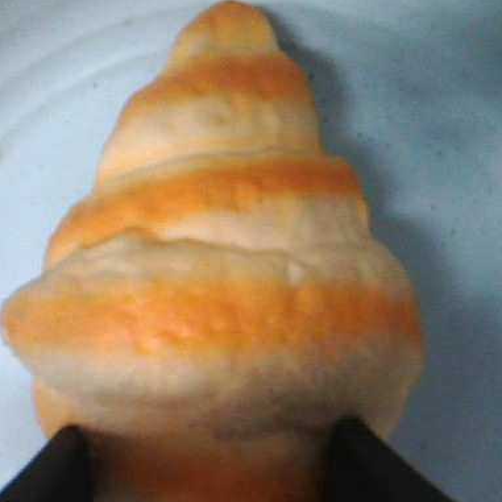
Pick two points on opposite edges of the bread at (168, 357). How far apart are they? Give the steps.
Actual size ≈ 7.4 cm
Edge pixels: (36, 412), (400, 263)
Size in the image = √((400 − 36)² + (412 − 263)²) = 393 px
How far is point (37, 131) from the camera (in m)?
0.159
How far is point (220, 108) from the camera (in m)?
0.122
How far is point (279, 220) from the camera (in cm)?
11.3
